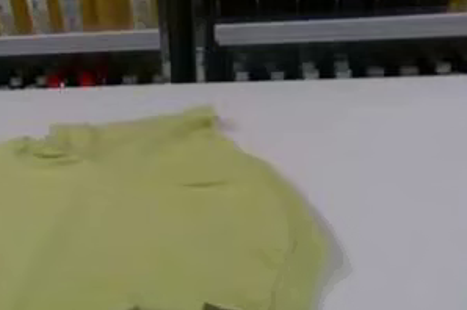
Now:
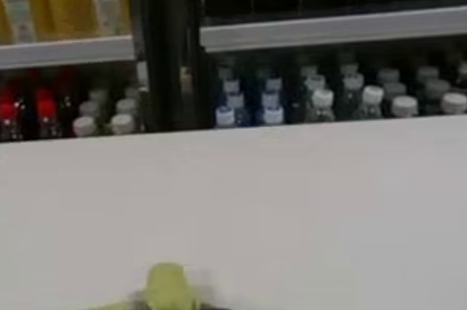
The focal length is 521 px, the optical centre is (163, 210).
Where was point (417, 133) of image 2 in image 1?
[332, 89]
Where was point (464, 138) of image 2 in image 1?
[361, 92]
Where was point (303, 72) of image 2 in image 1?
[301, 66]
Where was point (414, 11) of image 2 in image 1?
[389, 17]
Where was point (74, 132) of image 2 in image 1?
hidden
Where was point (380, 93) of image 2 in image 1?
hidden
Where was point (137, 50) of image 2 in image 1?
[162, 41]
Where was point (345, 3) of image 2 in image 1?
[334, 9]
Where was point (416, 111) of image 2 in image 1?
hidden
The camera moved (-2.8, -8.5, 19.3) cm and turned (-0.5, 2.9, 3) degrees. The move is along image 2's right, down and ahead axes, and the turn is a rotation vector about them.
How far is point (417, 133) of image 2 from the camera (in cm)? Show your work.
Match in image 1: (332, 89)
Lens distortion: small
With the camera's turn undone = (332, 89) rotated by (0.5, -2.9, -3) degrees = (297, 78)
Disparity in x = 297 − 417 = -120 px
Pixels from centre = 297 − 163 = 134 px
Depth = (focal length × move right − pixels from centre × move ahead) ÷ disparity = (521 × (-2.8) − 134 × 19.3) ÷ (-120) = (-1458.8 − 2586.2) ÷ (-120) = -4045 ÷ (-120) = 33.7 cm
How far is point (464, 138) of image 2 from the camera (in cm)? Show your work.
Match in image 1: (361, 92)
Lens distortion: small
With the camera's turn undone = (361, 92) rotated by (0.5, -2.9, -3) degrees = (325, 80)
Disparity in x = 325 − 464 = -139 px
Pixels from centre = 325 − 163 = 162 px
Depth = (focal length × move right − pixels from centre × move ahead) ÷ disparity = (521 × (-2.8) − 162 × 19.3) ÷ (-139) = (-1458.8 − 3126.6) ÷ (-139) = -4585.4 ÷ (-139) = 33.0 cm
